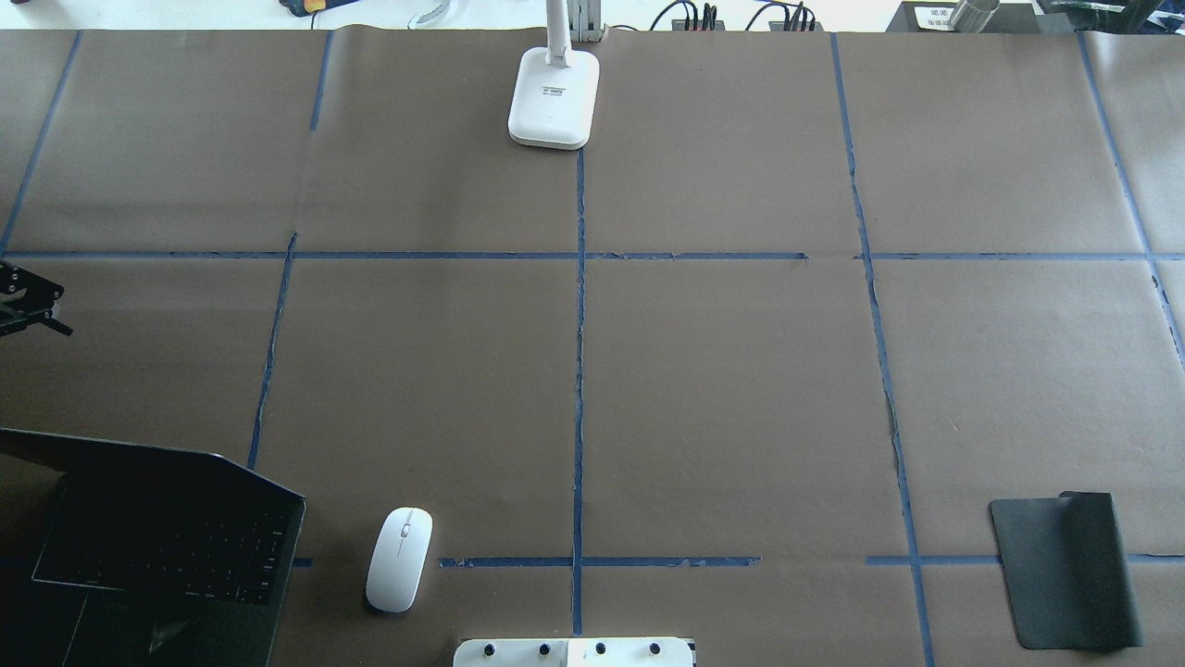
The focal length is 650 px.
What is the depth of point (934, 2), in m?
1.132
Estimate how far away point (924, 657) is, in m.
0.728
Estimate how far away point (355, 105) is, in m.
0.980
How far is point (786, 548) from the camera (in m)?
0.761
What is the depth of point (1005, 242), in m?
0.909
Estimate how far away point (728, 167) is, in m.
0.953
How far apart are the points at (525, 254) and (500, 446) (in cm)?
26.7
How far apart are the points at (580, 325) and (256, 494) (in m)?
0.440
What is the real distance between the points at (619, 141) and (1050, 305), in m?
0.639
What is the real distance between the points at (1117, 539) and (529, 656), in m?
0.694
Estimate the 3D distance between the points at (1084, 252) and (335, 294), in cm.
103.7
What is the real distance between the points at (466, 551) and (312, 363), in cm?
31.5
